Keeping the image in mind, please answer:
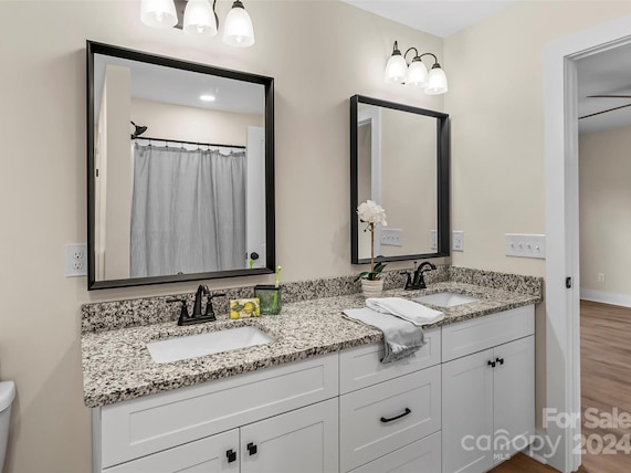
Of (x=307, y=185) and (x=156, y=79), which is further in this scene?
(x=307, y=185)

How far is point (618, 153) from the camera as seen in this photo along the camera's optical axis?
578cm

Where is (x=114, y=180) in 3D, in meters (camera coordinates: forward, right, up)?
(1.51, -0.78, 0.22)

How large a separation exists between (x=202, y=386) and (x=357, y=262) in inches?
47.8

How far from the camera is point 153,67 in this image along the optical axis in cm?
158

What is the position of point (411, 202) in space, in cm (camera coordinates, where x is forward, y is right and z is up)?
(244, 58, 21)

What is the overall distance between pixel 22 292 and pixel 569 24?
2.66 metres

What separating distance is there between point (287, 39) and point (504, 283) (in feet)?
5.76

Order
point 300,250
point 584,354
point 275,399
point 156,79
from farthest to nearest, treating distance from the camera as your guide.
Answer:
1. point 584,354
2. point 300,250
3. point 156,79
4. point 275,399

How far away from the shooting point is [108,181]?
1495mm

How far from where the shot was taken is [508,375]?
1994 millimetres

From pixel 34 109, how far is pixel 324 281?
142 cm

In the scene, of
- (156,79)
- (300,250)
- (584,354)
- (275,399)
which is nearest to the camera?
(275,399)

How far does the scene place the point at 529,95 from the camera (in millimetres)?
2142

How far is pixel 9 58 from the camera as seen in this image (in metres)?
1.34

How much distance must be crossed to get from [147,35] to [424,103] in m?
1.63

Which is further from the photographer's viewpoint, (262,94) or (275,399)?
(262,94)

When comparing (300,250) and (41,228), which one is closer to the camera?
(41,228)

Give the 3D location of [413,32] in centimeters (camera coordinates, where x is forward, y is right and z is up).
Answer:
(242, 59, 124)

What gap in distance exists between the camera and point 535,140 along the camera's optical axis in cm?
212

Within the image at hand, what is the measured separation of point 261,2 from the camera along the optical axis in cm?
185

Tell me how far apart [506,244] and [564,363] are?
0.66 meters

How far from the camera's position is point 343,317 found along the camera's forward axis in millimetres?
1677
